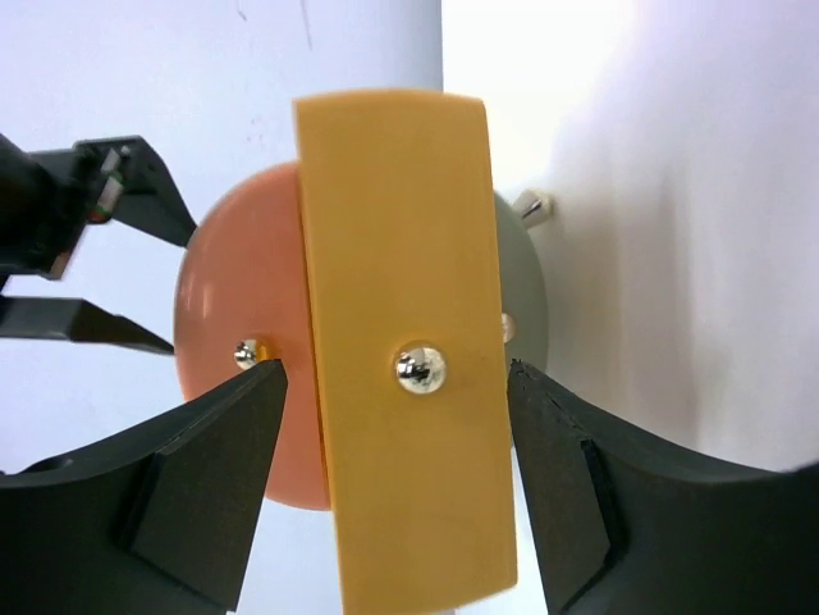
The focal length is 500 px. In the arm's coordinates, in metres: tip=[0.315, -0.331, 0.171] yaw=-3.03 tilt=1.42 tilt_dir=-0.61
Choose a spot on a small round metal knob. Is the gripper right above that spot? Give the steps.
Small round metal knob: at (419, 365)
Spot straight below the gripper: (818, 341)
Gap right in the picture ≈ -0.045 m
Gap up in the picture ≈ -0.012 m
Picture right, in the arm's axes = (cos(yaw), sin(yaw)) = (cos(-3.03), sin(-3.03)) = (-0.994, -0.111)
Picture up, in the arm's axes = (-sin(yaw), cos(yaw)) = (0.111, -0.994)
Move = gap right × picture right + gap up × picture up = -0.045 × (-0.994, -0.111) + (-0.012) × (0.111, -0.994) = (0.043, 0.017) m
New position = tip + move = (0.315, -0.331) + (0.043, 0.017) = (0.358, -0.314) m
Distance to move = √(0.043² + 0.017²) = 0.046 m
Lined up (within 0.02 m)? 0.046 ≥ 0.02, so no
